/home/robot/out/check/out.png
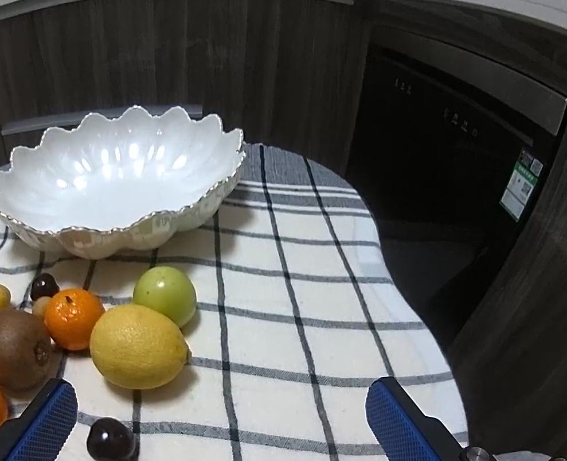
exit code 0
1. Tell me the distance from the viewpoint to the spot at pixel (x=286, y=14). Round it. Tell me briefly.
Around 74 centimeters.
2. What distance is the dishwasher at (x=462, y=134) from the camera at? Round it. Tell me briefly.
Close to 49 centimeters.
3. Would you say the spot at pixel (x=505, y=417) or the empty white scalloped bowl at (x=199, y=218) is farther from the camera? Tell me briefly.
The spot at pixel (x=505, y=417) is the more distant one.
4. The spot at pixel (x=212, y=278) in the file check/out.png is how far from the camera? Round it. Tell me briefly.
The depth is 30 centimeters.
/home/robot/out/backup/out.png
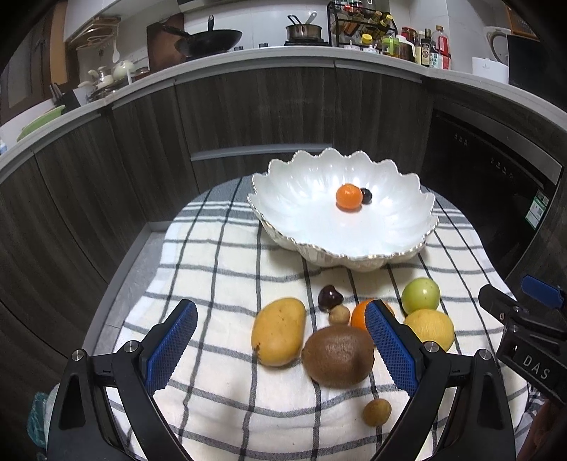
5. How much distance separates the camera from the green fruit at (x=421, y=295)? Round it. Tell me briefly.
Close to 19 centimeters.
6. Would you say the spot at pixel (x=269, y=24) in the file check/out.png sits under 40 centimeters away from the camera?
no
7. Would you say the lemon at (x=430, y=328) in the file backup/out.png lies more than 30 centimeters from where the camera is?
no
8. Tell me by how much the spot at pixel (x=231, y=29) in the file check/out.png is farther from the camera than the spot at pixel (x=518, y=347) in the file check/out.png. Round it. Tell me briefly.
Approximately 38 centimeters.
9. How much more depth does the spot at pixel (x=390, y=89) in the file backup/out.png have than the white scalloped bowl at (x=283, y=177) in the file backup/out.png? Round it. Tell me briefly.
21 centimeters.
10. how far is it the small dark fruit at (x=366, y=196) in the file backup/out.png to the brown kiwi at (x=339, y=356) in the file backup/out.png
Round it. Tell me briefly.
~29 centimeters
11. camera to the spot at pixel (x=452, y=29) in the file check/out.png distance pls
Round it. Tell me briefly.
Roughly 47 centimeters.
